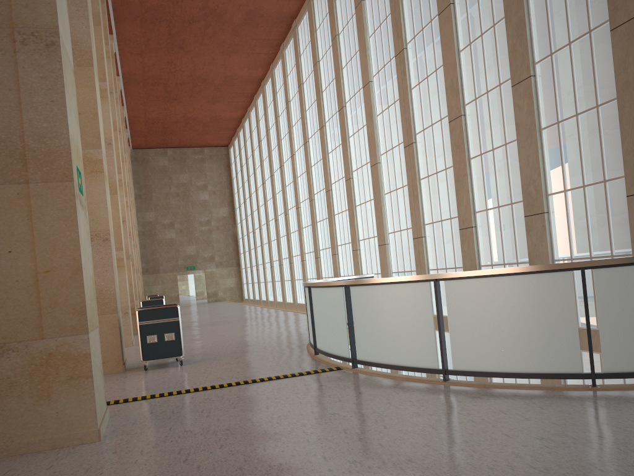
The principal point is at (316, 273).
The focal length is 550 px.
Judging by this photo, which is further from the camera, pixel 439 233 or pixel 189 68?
pixel 189 68

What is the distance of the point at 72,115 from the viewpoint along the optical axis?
8.02 meters

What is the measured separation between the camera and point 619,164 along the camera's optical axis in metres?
11.8

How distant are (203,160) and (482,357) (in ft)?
186

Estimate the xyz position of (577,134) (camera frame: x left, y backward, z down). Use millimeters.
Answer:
(-6103, -12812, -3265)

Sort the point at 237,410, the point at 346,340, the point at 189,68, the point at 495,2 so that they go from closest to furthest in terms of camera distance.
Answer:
the point at 237,410, the point at 346,340, the point at 495,2, the point at 189,68

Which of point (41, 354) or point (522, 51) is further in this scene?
point (522, 51)

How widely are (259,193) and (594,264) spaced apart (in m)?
42.5

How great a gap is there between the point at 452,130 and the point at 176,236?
46894 millimetres

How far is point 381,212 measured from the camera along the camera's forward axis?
23548 mm

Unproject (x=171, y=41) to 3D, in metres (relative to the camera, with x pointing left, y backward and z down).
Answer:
(9.08, -34.26, -14.54)

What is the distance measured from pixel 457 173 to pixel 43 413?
1416cm

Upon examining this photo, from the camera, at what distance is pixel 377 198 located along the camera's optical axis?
23.8 m

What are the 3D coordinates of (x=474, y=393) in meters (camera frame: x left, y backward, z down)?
(-2.30, -7.99, 1.74)

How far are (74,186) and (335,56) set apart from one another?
2229cm

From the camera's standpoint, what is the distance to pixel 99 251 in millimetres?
13631

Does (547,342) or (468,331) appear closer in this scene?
(547,342)

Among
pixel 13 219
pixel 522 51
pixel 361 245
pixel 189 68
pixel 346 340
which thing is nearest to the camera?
pixel 13 219

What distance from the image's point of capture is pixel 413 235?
68.8 ft

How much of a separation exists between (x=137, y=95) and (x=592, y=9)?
37.8 meters

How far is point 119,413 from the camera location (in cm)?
901

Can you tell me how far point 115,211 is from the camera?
20.0 meters

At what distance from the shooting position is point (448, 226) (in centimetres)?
1874
